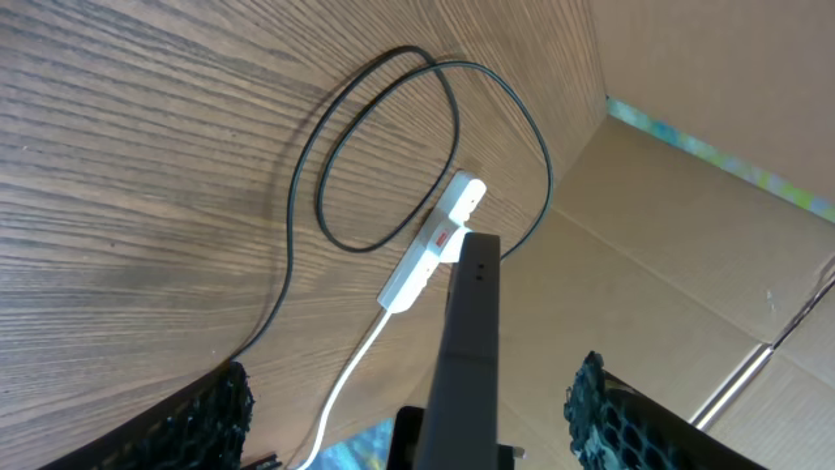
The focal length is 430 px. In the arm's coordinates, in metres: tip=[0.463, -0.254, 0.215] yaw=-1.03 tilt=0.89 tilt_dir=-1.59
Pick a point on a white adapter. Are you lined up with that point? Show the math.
White adapter: at (436, 243)
Spot straight below the gripper: (70, 48)
Offset right in the picture ≈ 0.220 m
Offset up in the picture ≈ -0.306 m
Picture right, in the arm's axes = (cos(yaw), sin(yaw)) = (cos(-1.03), sin(-1.03)) = (0.515, -0.857)
Picture up, in the arm's axes = (-sin(yaw), cos(yaw)) = (0.857, 0.515)
Move = offset right * picture right + offset up * picture up = 0.220 * (0.515, -0.857) + (-0.306) * (0.857, 0.515) = (-0.149, -0.346) m
Goal = tip + move = (0.463, -0.254) + (-0.149, -0.346) = (0.314, -0.600) m
Distance to move = sqrt((-0.149)^2 + (-0.346)^2) = 0.377 m
Lined up (within 0.02 m)? 0.377 >= 0.02, so no
